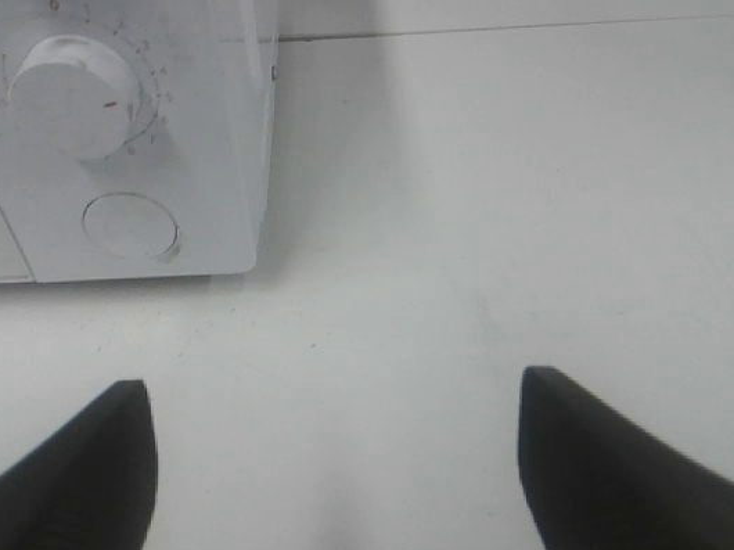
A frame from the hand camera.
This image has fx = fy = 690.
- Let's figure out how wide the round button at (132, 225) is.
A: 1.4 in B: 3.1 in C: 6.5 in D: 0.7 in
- A
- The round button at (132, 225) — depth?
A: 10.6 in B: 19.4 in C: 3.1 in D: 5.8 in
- A
